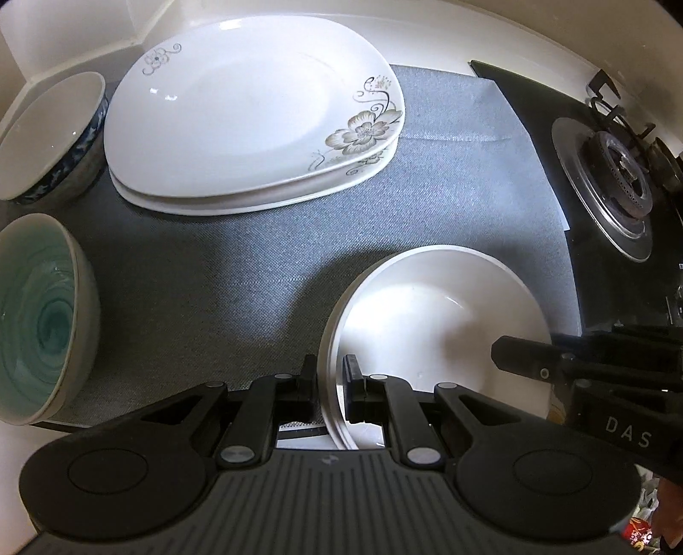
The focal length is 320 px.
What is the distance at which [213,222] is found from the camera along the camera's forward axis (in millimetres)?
187

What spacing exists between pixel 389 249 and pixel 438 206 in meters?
0.05

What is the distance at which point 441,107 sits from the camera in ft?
0.80

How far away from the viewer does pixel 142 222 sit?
181 millimetres

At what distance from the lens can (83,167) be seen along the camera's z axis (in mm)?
153

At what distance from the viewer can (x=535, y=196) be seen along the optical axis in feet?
0.73

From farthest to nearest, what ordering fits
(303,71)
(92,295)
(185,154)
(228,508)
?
(303,71), (185,154), (92,295), (228,508)

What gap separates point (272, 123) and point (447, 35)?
12.64 inches

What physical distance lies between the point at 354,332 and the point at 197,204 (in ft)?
0.35

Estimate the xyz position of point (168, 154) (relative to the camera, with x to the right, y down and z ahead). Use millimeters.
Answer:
(-105, -84, 173)

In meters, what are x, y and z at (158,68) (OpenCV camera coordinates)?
(-0.141, -0.175, 0.186)

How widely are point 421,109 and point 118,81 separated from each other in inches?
11.50

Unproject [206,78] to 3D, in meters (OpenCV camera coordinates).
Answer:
(-0.101, -0.165, 0.202)

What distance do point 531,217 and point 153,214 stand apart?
28.1cm

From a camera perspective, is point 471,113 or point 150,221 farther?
point 471,113

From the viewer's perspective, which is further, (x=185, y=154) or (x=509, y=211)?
(x=509, y=211)

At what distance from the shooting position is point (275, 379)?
4.04 inches

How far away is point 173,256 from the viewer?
17.8cm

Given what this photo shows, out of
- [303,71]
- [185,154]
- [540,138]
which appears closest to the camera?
[185,154]

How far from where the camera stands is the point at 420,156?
0.22 m

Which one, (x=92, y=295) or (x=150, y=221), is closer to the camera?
(x=92, y=295)

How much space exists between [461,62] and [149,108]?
0.34 metres

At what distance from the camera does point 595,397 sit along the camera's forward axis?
0.07 m
